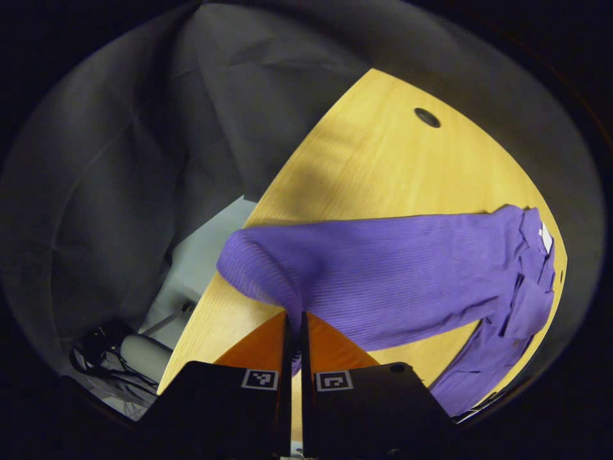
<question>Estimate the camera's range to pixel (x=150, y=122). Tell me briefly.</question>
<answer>Approximately 34.9 centimeters.</answer>
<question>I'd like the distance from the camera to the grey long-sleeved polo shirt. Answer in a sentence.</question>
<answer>This image doesn't seem to have a grey long-sleeved polo shirt in it.</answer>
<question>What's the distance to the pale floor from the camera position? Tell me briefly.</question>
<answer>Close to 72.0 centimeters.</answer>
